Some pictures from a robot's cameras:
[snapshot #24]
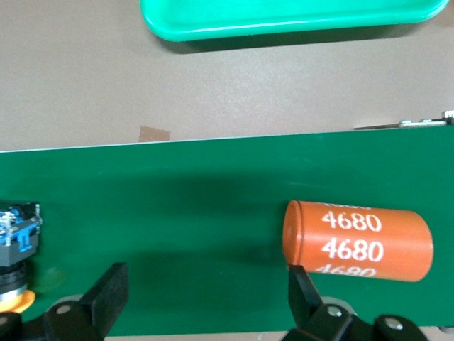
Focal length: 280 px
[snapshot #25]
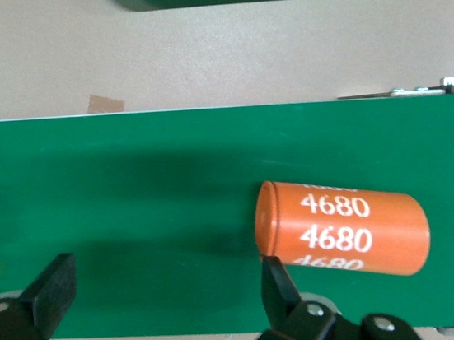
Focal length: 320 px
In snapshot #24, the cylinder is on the right.
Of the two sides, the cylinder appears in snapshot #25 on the right.
